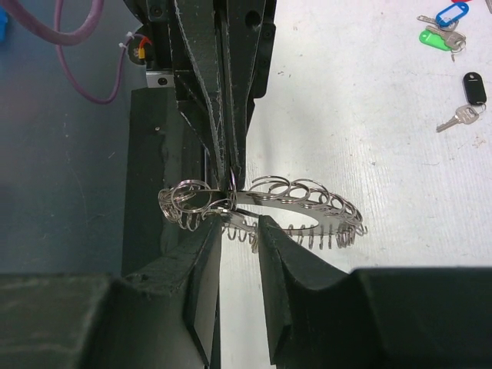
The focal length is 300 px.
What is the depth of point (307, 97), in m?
0.45
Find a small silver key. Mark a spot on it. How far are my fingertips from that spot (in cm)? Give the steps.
Where the fingertips would meet: pixel (238, 221), depth ≈ 14.9 cm
Small silver key: pixel (453, 38), depth ≈ 41.5 cm
Forward = object depth − fingertip depth = 41.5 − 14.9 = 26.6 cm
Right of the fingertips ≈ 29.4 cm
Down from the fingertips ≈ -21.9 cm
Straight-line distance = √(forward² + right² + down²) = √(26.6² + 29.4² + (-21.9)²) = 45.3 cm
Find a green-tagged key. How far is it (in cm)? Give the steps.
Location: (429, 38)
Edge pixels: (421, 34), (451, 48)
Size in pixels = √((451 − 421)² + (48 − 34)²) = 33 px
Physical size ≈ 4.5 cm
Depth = focal length × physical size ÷ size in pixels = 300 × 4.5 ÷ 33 = 40.9 cm
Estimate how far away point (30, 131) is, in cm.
58.8
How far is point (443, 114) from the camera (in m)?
0.40
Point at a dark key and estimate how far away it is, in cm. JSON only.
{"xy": [472, 80], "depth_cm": 39.4}
